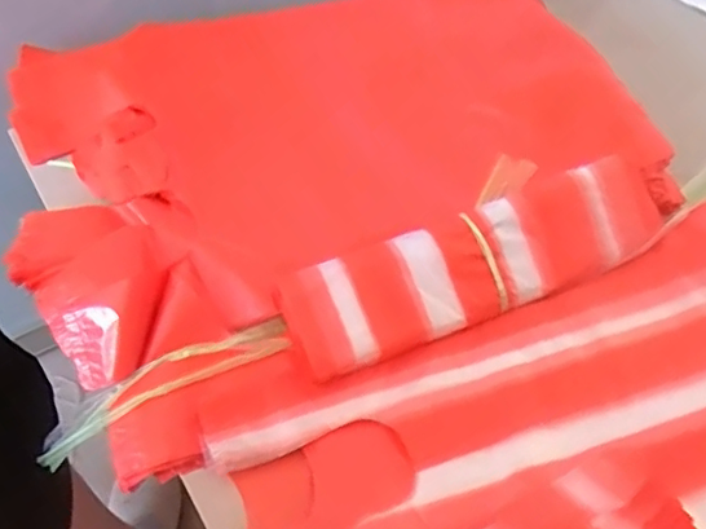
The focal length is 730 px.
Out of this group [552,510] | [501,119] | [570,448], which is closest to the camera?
[552,510]

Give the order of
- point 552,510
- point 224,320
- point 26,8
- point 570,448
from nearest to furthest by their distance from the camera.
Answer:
point 552,510
point 570,448
point 224,320
point 26,8

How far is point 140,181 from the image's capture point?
0.610m

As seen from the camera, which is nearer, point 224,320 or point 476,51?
point 224,320

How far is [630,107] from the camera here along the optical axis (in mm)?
646

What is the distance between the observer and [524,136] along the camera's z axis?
0.635 metres

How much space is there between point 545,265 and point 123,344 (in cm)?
32.6

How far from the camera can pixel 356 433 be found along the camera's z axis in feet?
1.665

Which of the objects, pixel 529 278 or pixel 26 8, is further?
pixel 26 8

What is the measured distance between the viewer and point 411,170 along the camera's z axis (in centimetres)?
62.4

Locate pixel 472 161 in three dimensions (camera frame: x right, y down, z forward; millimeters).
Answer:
(101, -88, 628)

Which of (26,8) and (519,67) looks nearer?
(519,67)

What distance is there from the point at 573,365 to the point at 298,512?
22.7 cm

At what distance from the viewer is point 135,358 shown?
1.749 feet

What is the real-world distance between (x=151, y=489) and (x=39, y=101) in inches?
18.49

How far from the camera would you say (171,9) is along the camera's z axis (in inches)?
33.62

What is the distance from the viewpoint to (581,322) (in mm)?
571

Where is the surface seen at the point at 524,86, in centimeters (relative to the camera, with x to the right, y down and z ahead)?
(15.2, -15.9, 66.1)

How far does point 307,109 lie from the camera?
643 millimetres

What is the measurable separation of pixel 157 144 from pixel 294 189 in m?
0.133

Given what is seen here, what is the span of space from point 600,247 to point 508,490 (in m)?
0.215

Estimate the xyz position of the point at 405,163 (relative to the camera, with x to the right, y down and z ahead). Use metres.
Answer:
(0.044, -0.086, 0.625)

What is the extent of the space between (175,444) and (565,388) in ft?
0.914
